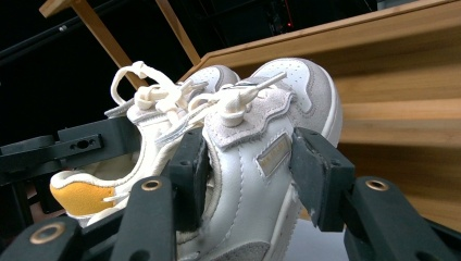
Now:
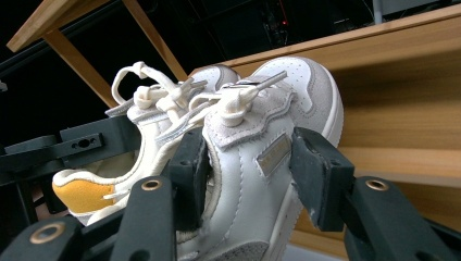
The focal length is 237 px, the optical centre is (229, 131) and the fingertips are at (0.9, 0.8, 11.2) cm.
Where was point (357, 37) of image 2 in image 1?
[366, 20]
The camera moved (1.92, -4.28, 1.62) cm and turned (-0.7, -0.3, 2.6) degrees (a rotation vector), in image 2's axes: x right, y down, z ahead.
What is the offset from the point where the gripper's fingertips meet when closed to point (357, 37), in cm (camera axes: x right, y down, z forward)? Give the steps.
In image 1: (366, 20)
Lens distortion: small
Corrected for the turn = (366, 20) rotated by (0.7, 0.3, -2.6) degrees = (363, 10)
Disparity in y = 10 - 37 = -27 px
Pixels from centre = 10 - 131 = -121 px
Depth = (focal length · move down - pixels from centre · move ahead) / disparity = (237 · (-4.28) - (-121) · 1.62) / (-27) = (-1014.36 - (-196.02)) / (-27) = -818.34 / (-27) = 30.3 cm
Right of the camera ≈ 16.5 cm
Down from the camera ≈ -12.1 cm
From the fingertips = (right, down, depth) - fingertips = (16.5, -12.1, 30.3) - (0.9, 0.8, 11.2) = (15.6, -12.9, 19.1) cm
Would the fingertips close on that exact spot? no
